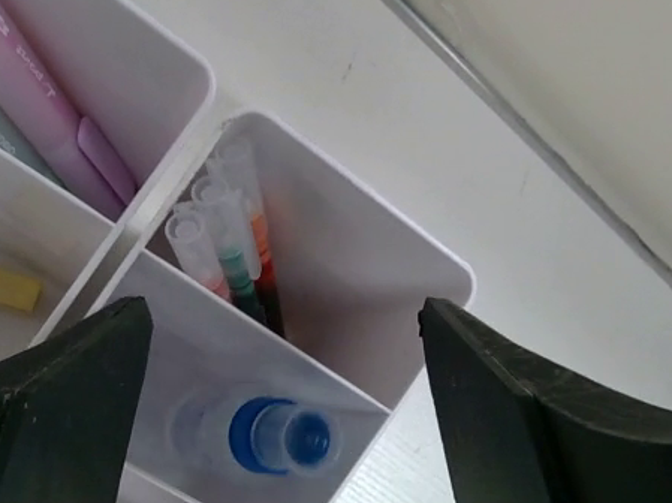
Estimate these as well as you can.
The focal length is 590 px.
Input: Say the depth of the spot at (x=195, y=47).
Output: 314 mm
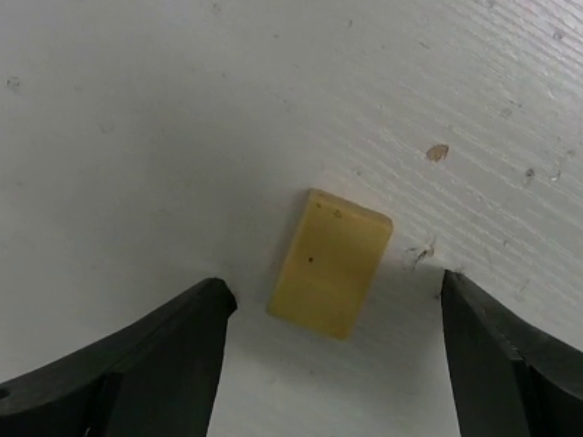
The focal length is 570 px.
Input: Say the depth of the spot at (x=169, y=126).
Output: 146 mm
